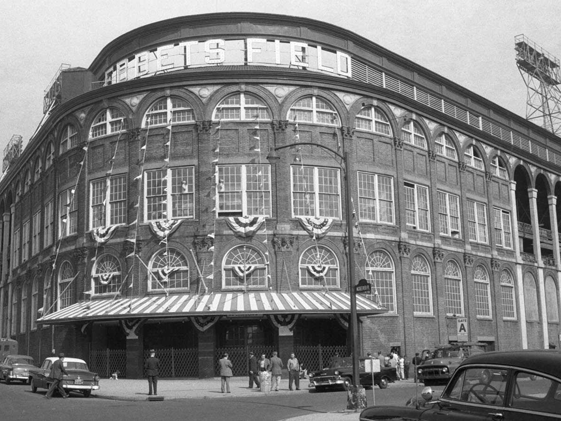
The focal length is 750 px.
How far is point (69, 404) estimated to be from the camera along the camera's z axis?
77.8 feet

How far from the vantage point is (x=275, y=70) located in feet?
132

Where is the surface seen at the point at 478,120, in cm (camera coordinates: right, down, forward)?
(1392, -631, 5240)

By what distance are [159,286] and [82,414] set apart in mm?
19146

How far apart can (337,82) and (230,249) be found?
36.5 feet

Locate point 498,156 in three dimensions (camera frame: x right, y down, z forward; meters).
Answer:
(15.37, -3.81, 52.73)

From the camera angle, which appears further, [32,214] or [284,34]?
[32,214]

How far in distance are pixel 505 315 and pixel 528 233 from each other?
9628mm

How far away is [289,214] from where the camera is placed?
39.4 metres

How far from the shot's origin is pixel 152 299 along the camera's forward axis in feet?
126

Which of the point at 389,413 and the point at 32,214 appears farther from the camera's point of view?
the point at 32,214

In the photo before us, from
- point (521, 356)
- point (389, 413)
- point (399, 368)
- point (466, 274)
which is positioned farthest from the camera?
point (466, 274)

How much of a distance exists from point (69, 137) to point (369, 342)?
21.8 meters

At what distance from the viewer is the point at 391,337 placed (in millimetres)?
40993

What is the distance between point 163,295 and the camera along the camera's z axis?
3870cm

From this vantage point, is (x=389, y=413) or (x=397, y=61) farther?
(x=397, y=61)

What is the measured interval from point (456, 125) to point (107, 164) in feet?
73.3

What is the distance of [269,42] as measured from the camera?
140ft

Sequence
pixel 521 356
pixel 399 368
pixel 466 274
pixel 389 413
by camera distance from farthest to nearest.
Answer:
pixel 466 274
pixel 399 368
pixel 389 413
pixel 521 356

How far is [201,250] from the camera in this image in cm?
3871

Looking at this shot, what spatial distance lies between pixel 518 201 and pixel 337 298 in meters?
27.4

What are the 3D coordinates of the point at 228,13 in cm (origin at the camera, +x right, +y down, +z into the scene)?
(-291, -1102, 4194)

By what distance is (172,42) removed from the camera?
141ft
